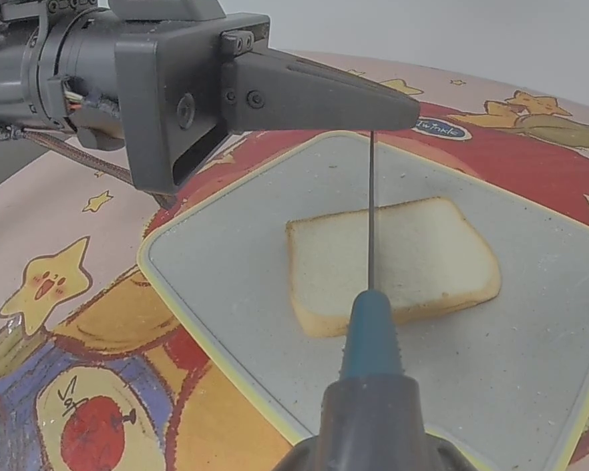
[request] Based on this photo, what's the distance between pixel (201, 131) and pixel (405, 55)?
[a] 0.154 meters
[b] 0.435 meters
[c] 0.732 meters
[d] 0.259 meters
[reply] b
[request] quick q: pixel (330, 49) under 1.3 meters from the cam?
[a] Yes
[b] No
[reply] a
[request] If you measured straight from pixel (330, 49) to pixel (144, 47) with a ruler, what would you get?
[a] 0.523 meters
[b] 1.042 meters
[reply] a
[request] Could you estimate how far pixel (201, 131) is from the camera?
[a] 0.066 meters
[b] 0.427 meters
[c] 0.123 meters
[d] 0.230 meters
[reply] c
